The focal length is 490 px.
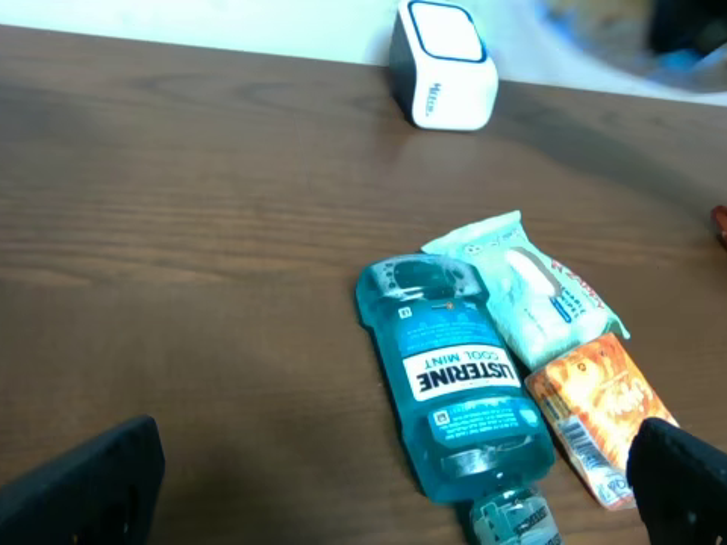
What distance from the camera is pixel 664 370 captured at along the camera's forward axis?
1.005 ft

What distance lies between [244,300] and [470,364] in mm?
135

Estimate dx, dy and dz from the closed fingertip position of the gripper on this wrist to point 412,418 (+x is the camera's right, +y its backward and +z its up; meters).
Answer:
(0.018, -0.127, -0.032)

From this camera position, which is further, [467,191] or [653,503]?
[467,191]

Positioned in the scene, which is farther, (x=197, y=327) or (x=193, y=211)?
(x=193, y=211)

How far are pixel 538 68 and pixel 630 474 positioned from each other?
2.120 ft

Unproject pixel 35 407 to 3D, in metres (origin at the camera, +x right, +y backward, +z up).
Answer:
(-0.146, -0.226, -0.060)

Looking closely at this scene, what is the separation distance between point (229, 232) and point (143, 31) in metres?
0.317

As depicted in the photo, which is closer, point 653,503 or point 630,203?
point 653,503

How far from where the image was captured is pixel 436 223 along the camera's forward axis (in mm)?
378

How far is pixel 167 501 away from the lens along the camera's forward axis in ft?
0.676

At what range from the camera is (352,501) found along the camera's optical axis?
21.8 cm

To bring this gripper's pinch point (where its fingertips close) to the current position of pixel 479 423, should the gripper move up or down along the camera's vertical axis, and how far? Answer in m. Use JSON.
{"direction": "down", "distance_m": 0.032}

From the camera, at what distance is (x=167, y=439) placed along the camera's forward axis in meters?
0.225

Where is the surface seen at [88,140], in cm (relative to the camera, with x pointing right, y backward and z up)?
(-20.4, -37.6, 9.9)

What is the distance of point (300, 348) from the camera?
10.75 inches

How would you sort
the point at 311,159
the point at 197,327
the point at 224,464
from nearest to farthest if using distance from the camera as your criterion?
1. the point at 224,464
2. the point at 197,327
3. the point at 311,159

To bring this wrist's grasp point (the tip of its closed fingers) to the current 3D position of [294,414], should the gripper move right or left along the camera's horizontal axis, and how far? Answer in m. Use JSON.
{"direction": "left", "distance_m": 0.038}

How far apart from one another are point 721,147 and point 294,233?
0.593 metres

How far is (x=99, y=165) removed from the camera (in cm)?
35.7

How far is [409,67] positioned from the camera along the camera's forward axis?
1.550 ft

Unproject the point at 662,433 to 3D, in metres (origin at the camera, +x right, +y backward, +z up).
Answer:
(0.052, -0.082, -0.028)

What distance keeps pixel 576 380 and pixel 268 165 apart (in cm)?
27.6

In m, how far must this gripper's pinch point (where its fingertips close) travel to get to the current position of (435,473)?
0.127

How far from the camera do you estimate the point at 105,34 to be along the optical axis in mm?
507

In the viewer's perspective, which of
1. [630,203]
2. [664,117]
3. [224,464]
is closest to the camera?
[224,464]

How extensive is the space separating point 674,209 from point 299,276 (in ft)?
1.255
